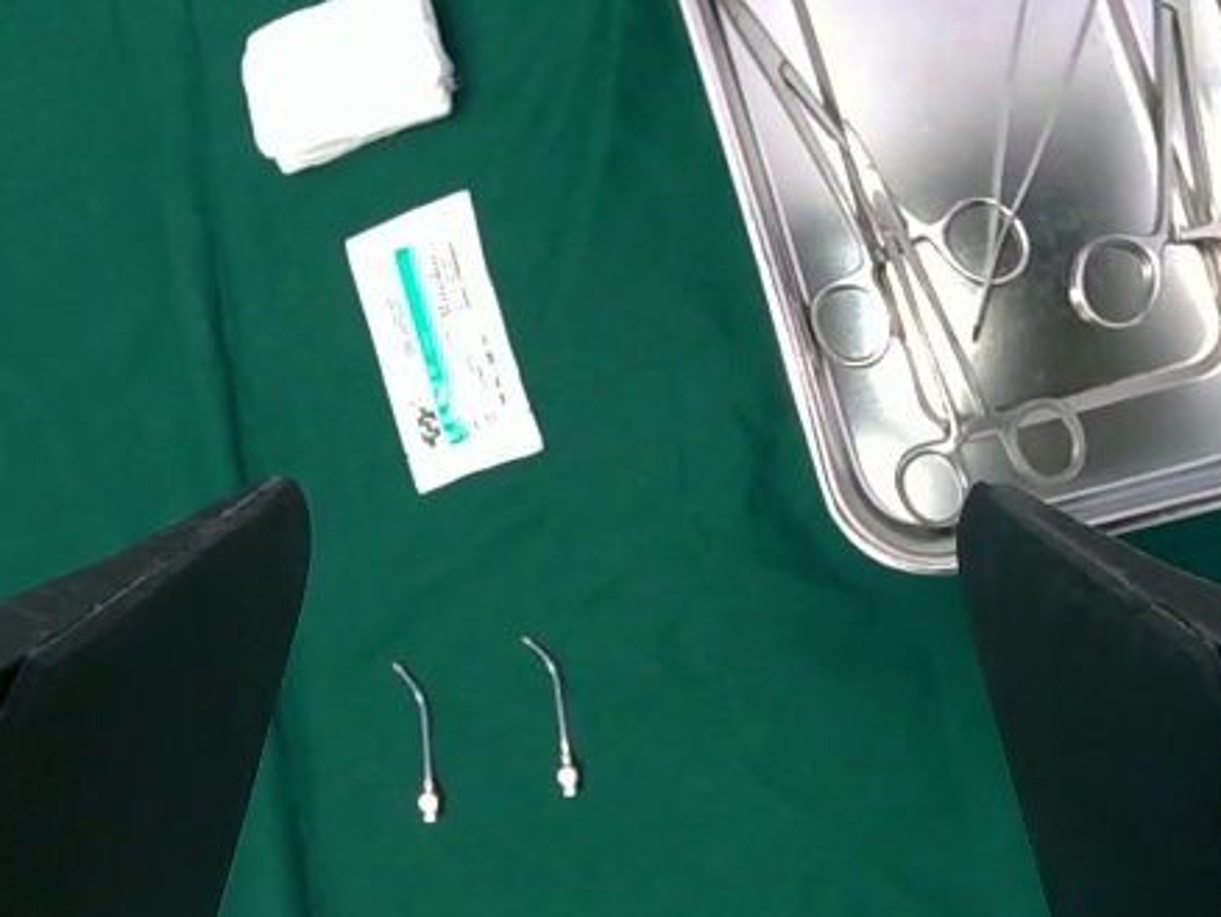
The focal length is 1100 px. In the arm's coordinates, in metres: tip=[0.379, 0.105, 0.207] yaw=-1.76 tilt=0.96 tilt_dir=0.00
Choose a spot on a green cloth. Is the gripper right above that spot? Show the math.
Green cloth: pixel (54, 313)
Going straight down, the gripper lands at: (789, 455)
Offset right in the picture ~ -0.277 m
Offset up in the picture ~ 0.050 m
Picture right, in the arm's axes = (cos(yaw), sin(yaw)) = (cos(-1.76), sin(-1.76)) = (-0.188, -0.982)
Picture up, in the arm's axes = (-sin(yaw), cos(yaw)) = (0.982, -0.188)
Move = offset right * picture right + offset up * picture up = -0.277 * (-0.188, -0.982) + 0.050 * (0.982, -0.188) = (0.101, 0.263) m
New position = tip + move = (0.379, 0.105) + (0.101, 0.263) = (0.480, 0.368) m
Distance to move = sqrt(0.101**2 + 0.263**2) = 0.282 m
Lined up (within 0.02 m)? 0.282 >= 0.02, so no
